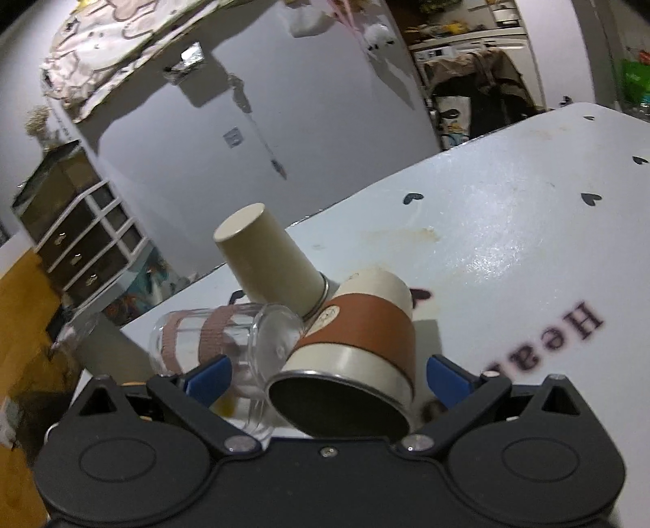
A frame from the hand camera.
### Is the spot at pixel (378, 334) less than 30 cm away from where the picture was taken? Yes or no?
yes

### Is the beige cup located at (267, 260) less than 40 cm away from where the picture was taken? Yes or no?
yes

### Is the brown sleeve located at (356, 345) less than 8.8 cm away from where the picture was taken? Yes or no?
no

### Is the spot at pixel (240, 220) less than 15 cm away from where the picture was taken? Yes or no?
no

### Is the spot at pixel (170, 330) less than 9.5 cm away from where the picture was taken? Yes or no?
no

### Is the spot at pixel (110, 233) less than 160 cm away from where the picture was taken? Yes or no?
yes

